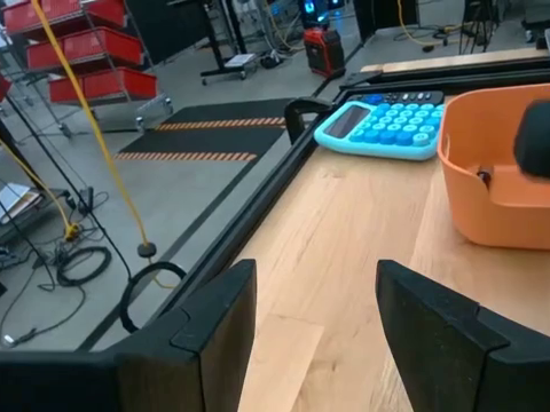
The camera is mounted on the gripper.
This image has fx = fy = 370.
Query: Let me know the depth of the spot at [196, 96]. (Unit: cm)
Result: Roughly 386.3cm from the viewpoint.
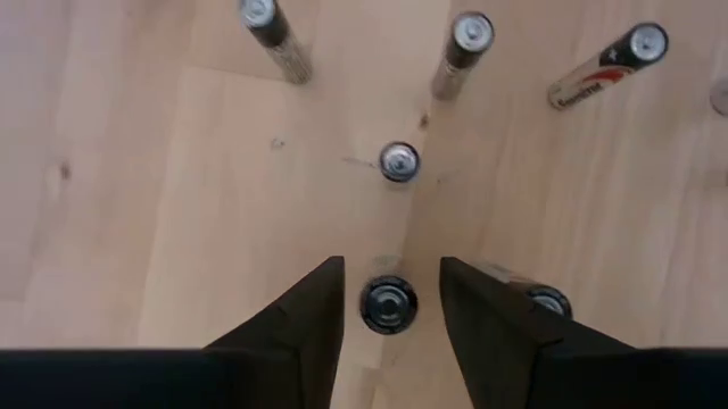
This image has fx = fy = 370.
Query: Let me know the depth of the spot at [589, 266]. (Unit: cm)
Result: Roughly 13.5cm from the viewpoint.
